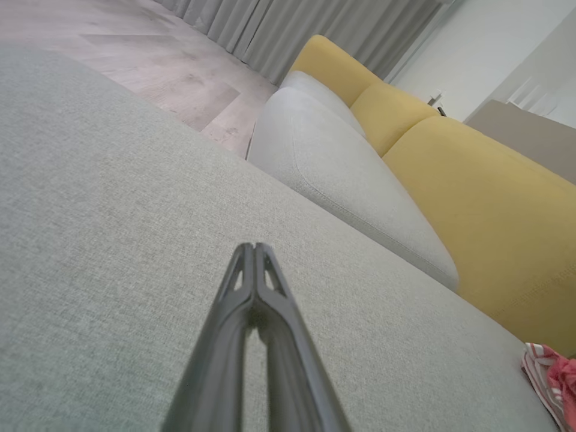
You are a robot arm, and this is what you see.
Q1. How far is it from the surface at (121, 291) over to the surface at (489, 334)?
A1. 20.4in

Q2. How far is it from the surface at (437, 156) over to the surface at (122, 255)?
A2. 52.9in

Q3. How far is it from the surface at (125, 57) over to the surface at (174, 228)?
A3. 63.0in

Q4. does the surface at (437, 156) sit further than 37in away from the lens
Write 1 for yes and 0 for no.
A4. 1

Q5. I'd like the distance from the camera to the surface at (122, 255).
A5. 6.4in

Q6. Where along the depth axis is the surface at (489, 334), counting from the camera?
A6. 18.1in

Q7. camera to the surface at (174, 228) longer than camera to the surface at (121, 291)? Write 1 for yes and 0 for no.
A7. 1

